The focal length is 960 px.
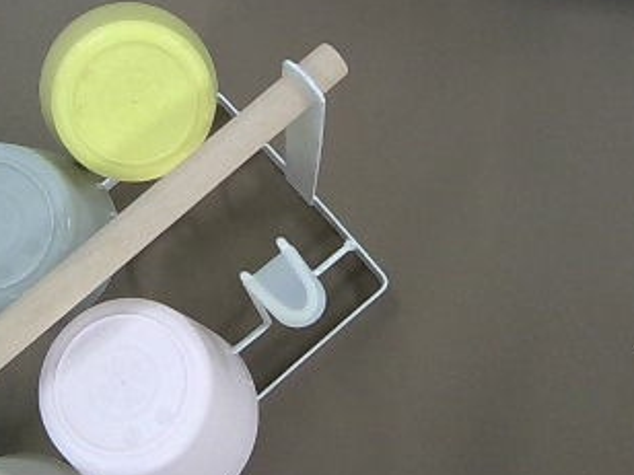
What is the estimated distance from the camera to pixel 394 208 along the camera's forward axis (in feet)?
1.594

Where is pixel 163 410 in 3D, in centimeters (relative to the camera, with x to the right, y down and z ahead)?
(-4.9, 5.5, 30.7)

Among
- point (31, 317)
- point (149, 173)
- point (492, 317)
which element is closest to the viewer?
point (31, 317)

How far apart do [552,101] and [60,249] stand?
285 millimetres

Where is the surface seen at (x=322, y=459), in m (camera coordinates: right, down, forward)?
(0.002, 0.104, 0.463)

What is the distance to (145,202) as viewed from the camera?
0.302 meters

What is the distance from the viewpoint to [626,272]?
0.486 metres

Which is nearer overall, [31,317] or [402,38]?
[31,317]

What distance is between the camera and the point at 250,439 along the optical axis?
370 millimetres

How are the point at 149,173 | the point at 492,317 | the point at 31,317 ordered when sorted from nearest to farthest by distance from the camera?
the point at 31,317 → the point at 149,173 → the point at 492,317

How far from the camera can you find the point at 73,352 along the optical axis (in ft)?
1.013

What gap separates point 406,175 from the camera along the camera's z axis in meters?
0.489

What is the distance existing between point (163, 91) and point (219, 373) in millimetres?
98

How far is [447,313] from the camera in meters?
0.478

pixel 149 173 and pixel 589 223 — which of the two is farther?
pixel 589 223

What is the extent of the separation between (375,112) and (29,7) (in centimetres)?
19.2

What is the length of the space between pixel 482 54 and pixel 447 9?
31mm

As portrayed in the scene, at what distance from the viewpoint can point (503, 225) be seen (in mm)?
487

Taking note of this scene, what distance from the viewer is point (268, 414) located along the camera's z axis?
18.31 inches

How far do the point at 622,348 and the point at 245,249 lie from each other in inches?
7.36

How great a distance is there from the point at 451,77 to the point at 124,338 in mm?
258

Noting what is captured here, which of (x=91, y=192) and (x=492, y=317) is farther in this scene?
(x=492, y=317)

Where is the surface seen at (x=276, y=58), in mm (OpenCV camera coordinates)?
(-21, -94, 496)
